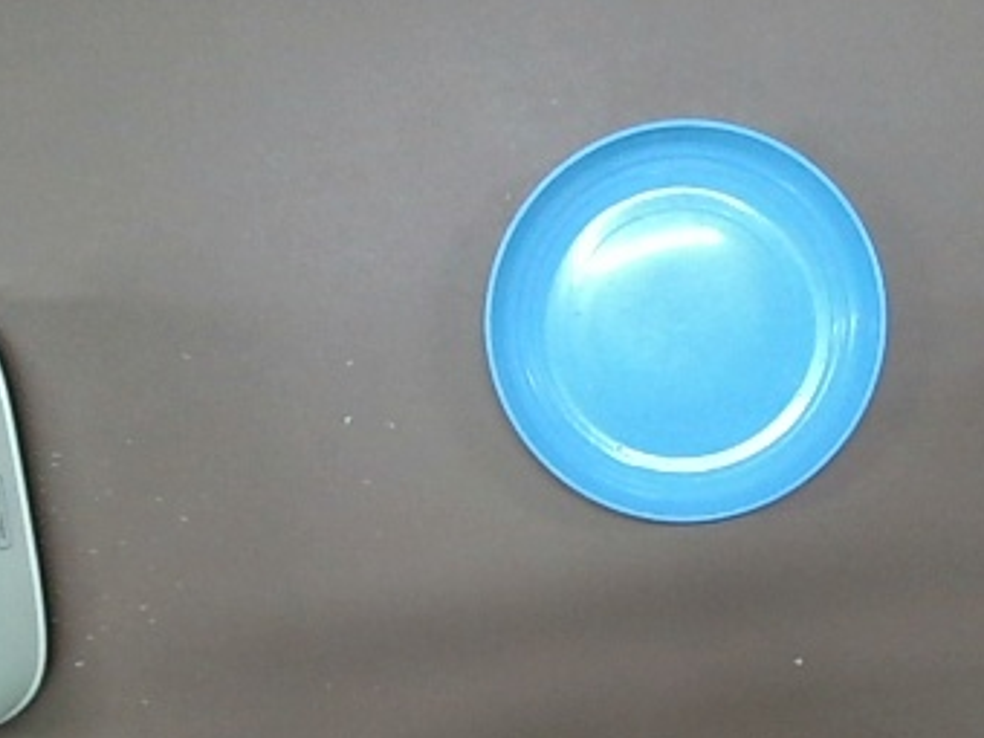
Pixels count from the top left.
Query: Range to the blue plate?
Result: That's 573 mm.
Query: Could you tell me the width of the blue plate?
Result: 199 mm or so.
